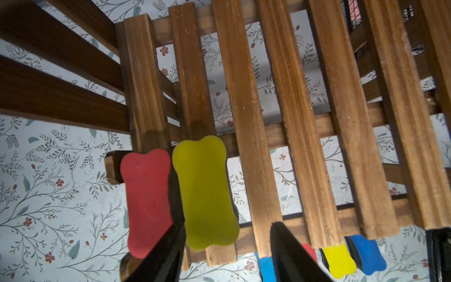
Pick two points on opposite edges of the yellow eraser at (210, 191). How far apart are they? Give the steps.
Actual size ≈ 3.4 cm
Endpoints: (181, 196), (229, 188)
Size in pixels = √((229 - 181)² + (196 - 188)²) = 49 px
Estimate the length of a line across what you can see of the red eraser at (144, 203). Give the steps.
Actual size ≈ 3.1 cm
Endpoints: (127, 206), (169, 201)
Size in pixels = √((169 - 127)² + (206 - 201)²) = 42 px
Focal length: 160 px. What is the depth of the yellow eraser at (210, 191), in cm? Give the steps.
Depth = focal length × actual size / size in pixels = 160 × 3.4 / 49 = 11.1 cm
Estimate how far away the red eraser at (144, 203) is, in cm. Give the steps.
Depth = focal length × actual size / size in pixels = 160 × 3.1 / 42 = 11.8 cm
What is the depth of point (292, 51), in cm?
12.5
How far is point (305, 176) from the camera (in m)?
0.12
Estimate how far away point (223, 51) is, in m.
0.13
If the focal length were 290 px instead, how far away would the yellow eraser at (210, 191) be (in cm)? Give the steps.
Depth = focal length × actual size / size in pixels = 290 × 3.4 / 49 = 20.1 cm
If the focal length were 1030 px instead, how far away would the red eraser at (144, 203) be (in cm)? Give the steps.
Depth = focal length × actual size / size in pixels = 1030 × 3.1 / 42 = 76.0 cm
